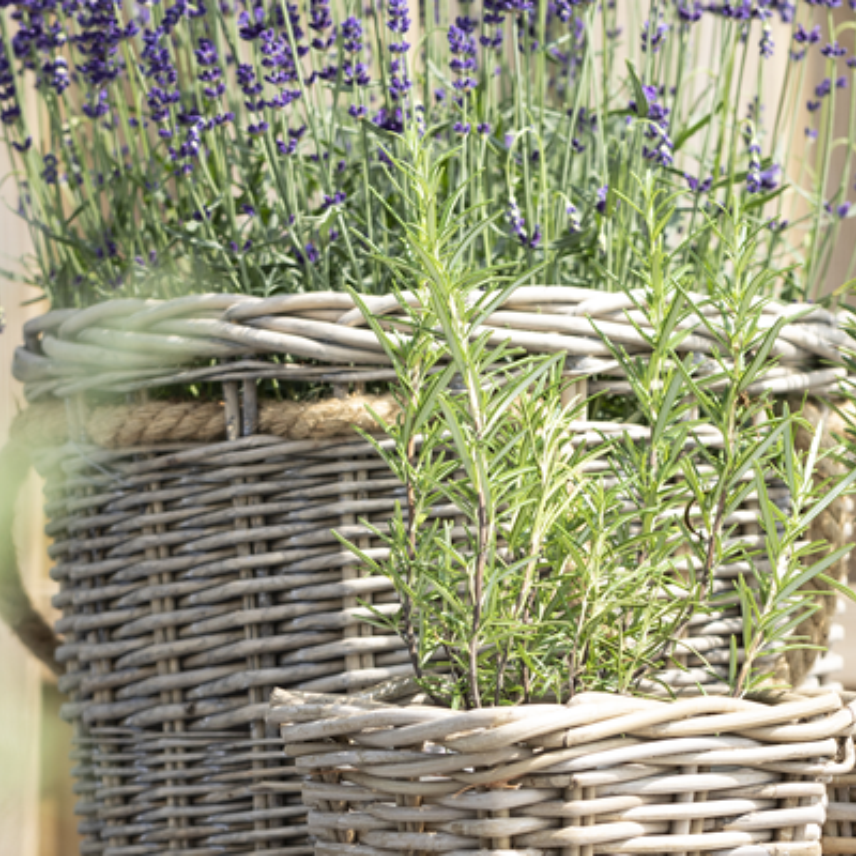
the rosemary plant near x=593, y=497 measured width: 0.171 m.
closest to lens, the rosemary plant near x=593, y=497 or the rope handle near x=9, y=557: The rosemary plant.
